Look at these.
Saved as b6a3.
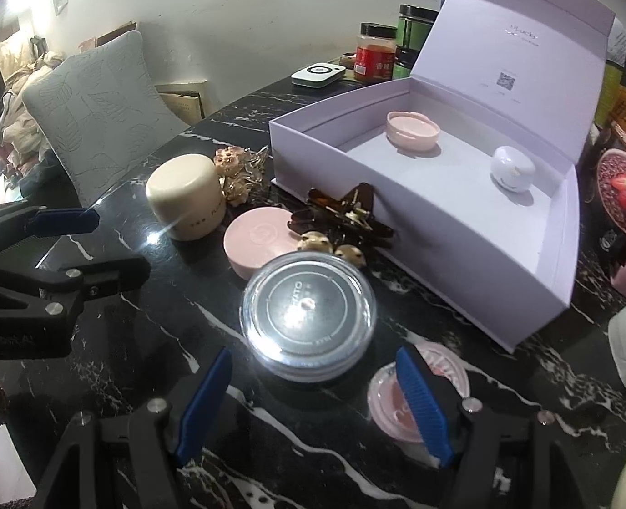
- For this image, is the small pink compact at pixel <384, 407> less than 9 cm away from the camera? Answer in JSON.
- {"value": false}
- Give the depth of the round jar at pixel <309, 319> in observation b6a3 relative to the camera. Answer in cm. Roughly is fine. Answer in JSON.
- {"value_cm": 13}
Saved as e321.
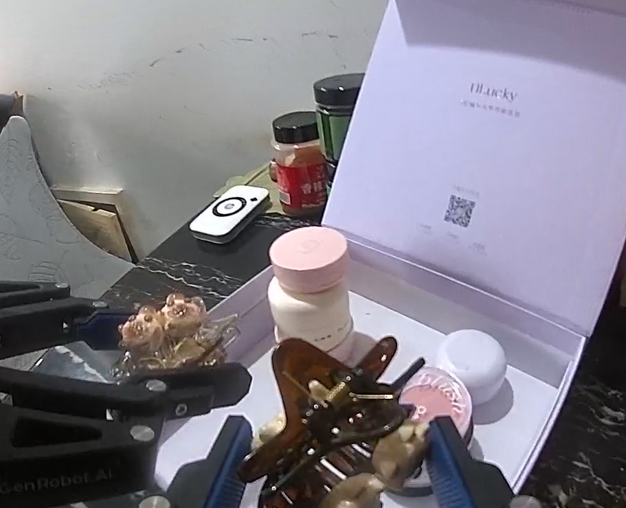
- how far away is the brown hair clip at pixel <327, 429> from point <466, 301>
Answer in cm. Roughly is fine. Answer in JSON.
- {"value_cm": 20}
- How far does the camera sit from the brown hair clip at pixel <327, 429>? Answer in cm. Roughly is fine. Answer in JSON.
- {"value_cm": 10}
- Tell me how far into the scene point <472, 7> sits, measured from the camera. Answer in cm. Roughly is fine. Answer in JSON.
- {"value_cm": 27}
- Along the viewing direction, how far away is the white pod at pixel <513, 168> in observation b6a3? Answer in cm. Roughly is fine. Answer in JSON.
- {"value_cm": 21}
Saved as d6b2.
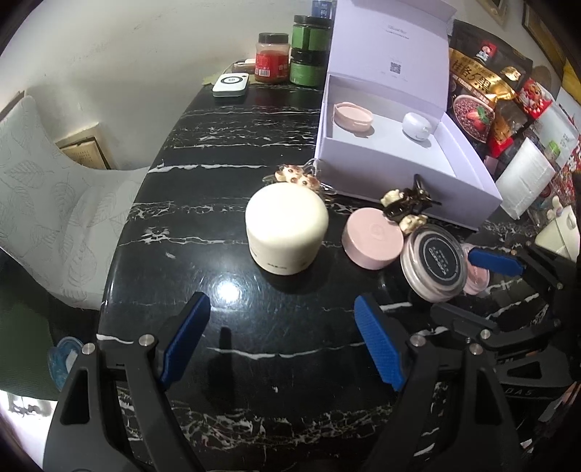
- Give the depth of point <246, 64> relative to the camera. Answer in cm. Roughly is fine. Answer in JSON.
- {"value_cm": 39}
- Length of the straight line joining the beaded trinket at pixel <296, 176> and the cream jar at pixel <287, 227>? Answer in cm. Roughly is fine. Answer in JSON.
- {"value_cm": 5}
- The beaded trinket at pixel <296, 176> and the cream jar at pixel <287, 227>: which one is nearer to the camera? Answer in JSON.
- {"value": "cream jar"}
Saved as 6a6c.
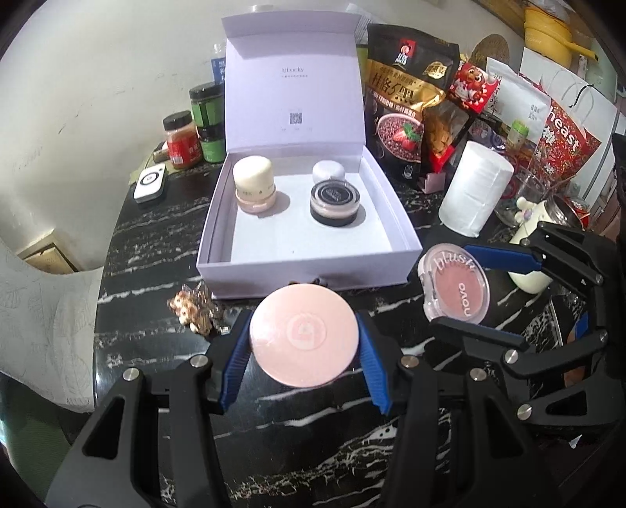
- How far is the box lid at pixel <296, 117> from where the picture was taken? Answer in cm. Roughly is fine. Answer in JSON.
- {"value_cm": 34}
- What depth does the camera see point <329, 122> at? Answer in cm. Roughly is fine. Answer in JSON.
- {"value_cm": 34}
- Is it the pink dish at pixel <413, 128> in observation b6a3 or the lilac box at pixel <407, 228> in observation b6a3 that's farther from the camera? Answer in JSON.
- {"value": "pink dish"}
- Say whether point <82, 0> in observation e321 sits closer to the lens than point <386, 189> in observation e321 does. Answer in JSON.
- {"value": false}
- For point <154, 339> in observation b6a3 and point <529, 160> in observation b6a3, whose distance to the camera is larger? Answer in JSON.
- {"value": "point <529, 160> in observation b6a3"}
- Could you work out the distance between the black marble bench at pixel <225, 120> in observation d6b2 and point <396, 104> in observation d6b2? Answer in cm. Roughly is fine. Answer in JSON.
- {"value_cm": 28}
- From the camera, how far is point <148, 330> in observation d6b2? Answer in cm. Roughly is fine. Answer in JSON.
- {"value_cm": 13}
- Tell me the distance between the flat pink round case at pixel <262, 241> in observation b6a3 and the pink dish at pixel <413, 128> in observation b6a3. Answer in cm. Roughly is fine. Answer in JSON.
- {"value_cm": 21}
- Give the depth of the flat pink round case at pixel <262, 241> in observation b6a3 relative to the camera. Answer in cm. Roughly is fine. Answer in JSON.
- {"value_cm": 16}
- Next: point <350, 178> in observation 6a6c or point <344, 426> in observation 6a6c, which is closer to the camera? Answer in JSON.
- {"value": "point <344, 426> in observation 6a6c"}
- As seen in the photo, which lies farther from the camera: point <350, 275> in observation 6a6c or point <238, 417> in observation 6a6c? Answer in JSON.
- {"value": "point <350, 275> in observation 6a6c"}
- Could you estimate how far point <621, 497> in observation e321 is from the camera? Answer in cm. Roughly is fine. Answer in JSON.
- {"value_cm": 18}
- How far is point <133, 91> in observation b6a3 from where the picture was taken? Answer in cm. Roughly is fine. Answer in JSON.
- {"value_cm": 63}
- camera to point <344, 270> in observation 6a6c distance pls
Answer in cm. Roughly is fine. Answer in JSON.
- {"value_cm": 23}
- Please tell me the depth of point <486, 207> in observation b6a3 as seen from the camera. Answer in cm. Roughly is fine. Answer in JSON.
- {"value_cm": 21}
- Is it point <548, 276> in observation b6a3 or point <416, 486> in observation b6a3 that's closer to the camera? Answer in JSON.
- {"value": "point <416, 486> in observation b6a3"}
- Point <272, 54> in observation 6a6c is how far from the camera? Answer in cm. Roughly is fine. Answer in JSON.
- {"value_cm": 30}
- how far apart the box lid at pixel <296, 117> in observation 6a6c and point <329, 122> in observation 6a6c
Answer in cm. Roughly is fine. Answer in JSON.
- {"value_cm": 5}
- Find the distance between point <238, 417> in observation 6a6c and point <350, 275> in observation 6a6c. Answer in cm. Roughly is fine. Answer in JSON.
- {"value_cm": 18}
